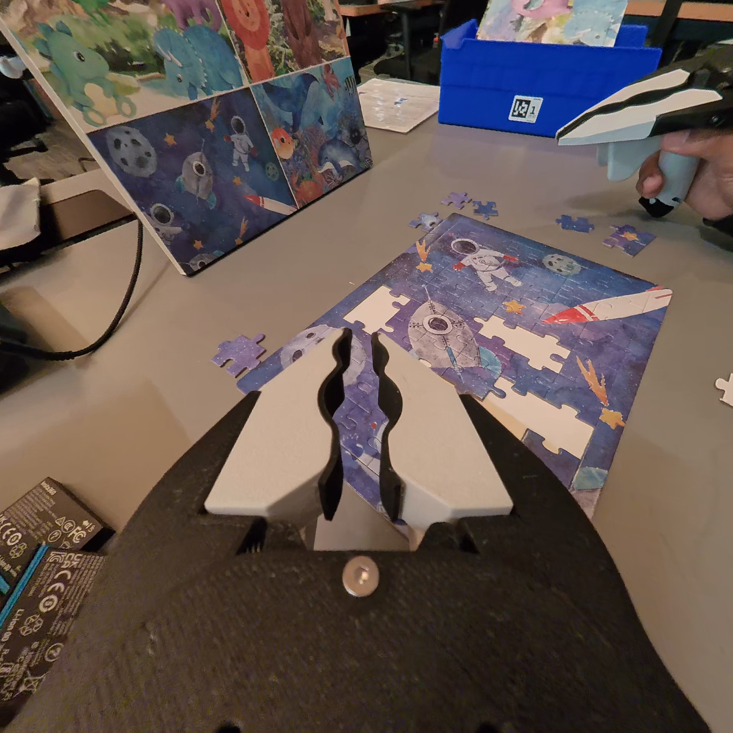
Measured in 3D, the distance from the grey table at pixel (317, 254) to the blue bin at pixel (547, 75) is four hundred forty-four millimetres.
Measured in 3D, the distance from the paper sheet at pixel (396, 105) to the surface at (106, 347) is six hundred forty-eight millimetres.
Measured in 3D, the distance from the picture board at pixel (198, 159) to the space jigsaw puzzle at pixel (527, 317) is three hundred nine millimetres.
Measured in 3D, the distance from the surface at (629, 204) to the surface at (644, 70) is two hundred one millimetres.
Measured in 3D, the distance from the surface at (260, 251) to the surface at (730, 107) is three hundred eighty-six millimetres.
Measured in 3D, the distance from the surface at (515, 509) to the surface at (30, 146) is two thousand five hundred twenty millimetres.
